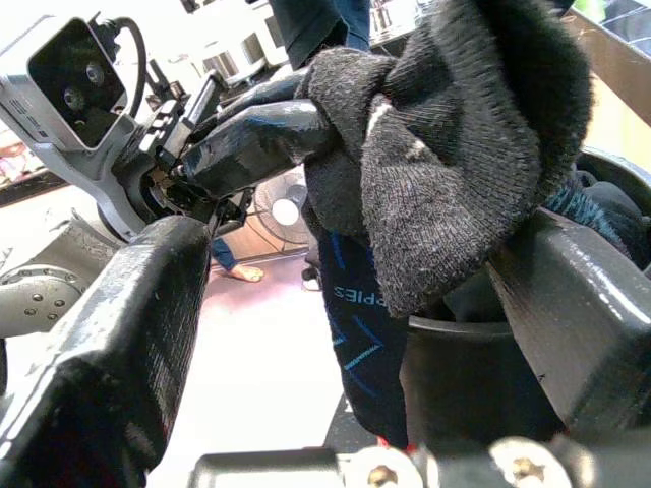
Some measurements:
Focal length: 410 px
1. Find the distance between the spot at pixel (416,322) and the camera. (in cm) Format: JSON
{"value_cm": 24.9}
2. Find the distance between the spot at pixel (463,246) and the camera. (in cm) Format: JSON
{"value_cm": 7.7}
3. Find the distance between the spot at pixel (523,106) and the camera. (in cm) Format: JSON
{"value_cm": 7.2}
